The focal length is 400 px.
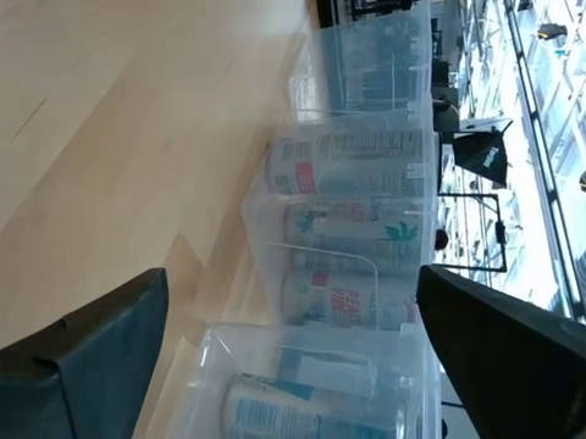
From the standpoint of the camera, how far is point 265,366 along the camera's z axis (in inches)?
9.57

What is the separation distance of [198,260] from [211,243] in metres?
0.021

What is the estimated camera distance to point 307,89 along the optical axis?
0.485 metres

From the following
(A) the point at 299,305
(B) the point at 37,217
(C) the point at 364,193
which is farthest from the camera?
(A) the point at 299,305

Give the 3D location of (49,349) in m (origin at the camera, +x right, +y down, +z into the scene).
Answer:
(-0.038, 0.021, 0.058)

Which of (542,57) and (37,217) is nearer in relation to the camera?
(37,217)

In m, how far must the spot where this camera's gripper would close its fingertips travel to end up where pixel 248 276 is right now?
0.240

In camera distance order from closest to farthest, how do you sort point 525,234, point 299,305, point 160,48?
1. point 160,48
2. point 299,305
3. point 525,234

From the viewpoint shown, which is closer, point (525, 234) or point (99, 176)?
point (99, 176)

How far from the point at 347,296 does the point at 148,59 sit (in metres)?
0.259

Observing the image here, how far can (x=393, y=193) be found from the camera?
1.019 ft

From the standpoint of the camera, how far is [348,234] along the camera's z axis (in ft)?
1.127

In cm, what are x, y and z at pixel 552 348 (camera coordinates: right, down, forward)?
(4.3, 2.1, 7.0)

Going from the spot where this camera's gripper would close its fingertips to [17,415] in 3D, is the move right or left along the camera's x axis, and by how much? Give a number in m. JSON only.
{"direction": "left", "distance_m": 0.032}

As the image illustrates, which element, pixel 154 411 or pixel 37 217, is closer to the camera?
pixel 37 217

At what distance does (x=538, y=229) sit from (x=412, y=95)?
391.2 centimetres

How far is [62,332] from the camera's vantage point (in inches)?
2.54

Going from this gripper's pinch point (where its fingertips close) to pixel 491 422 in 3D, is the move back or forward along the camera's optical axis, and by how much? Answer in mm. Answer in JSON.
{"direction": "back", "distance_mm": 25}

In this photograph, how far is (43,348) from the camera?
0.193ft

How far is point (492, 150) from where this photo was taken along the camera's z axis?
2734mm

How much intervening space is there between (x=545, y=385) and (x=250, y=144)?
0.296 metres

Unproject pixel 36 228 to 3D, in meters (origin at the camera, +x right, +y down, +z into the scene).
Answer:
(-0.094, 0.003, 0.135)

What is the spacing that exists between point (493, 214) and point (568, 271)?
2.376ft

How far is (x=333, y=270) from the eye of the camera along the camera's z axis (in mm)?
365

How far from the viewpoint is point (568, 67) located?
387.1cm

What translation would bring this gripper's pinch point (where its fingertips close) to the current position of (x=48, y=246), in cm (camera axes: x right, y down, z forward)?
(-9.1, -0.8, 3.1)

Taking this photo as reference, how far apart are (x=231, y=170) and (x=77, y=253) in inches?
6.35
